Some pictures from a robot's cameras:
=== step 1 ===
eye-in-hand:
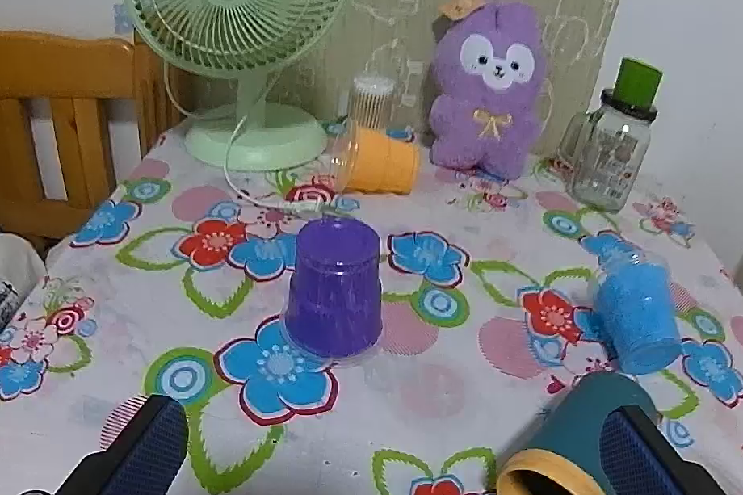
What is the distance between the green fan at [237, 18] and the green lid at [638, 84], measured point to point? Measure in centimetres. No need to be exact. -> 44 cm
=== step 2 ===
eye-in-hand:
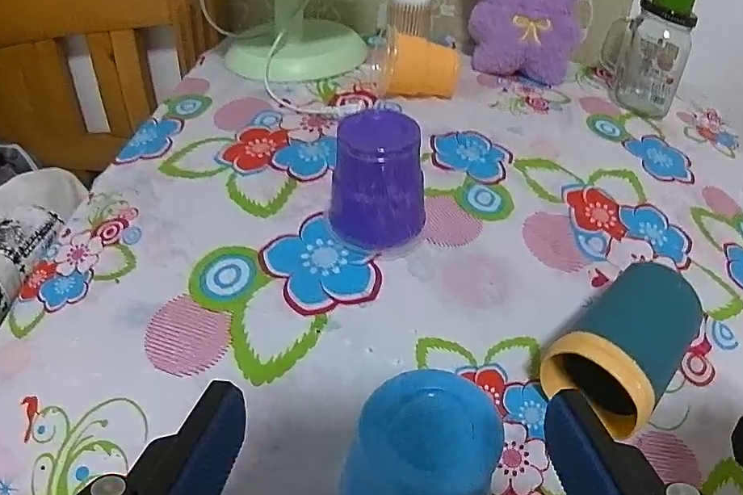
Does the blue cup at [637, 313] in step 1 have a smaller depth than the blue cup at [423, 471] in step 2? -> No
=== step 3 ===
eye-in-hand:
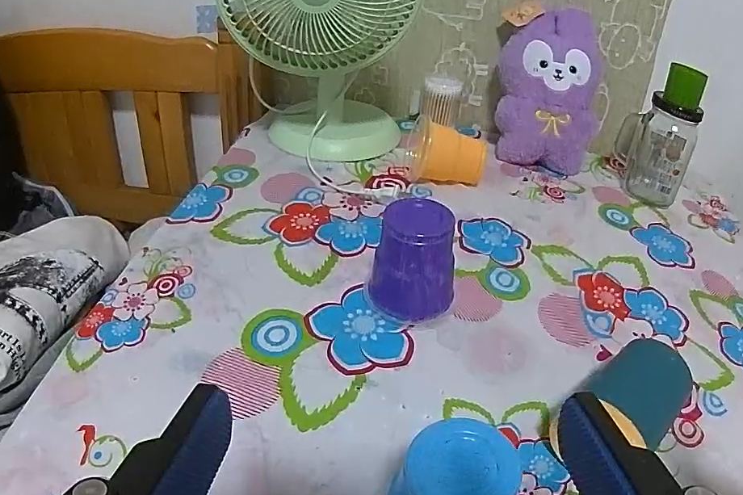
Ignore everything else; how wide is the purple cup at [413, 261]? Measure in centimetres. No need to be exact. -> 6 cm
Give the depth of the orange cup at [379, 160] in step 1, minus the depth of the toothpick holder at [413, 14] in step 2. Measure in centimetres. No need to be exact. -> -9 cm
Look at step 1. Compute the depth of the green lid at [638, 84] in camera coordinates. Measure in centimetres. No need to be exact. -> 50 cm
